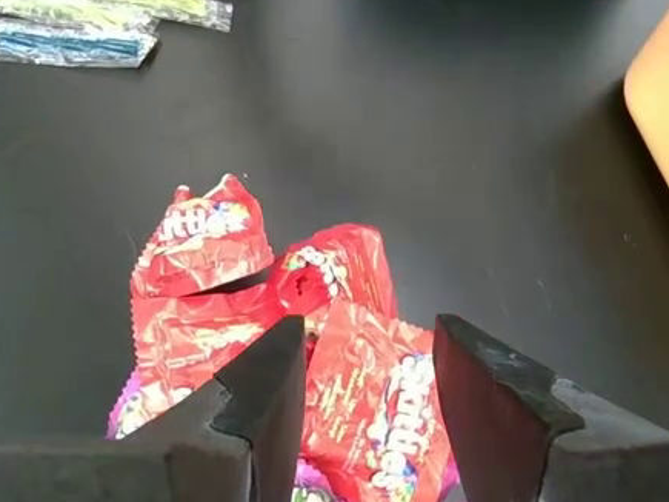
the spot at (514, 448) or the spot at (579, 10) nearer to camera
the spot at (514, 448)
Going by depth from the camera, is the spot at (548, 256) the nearer one relative to the spot at (276, 405)?
nope
Along the viewing direction, how far away is the spot at (392, 70)?
32.5 centimetres
depth of the spot at (665, 207)
31.3 centimetres
What depth does the camera see the spot at (100, 19) at?
30.9 centimetres
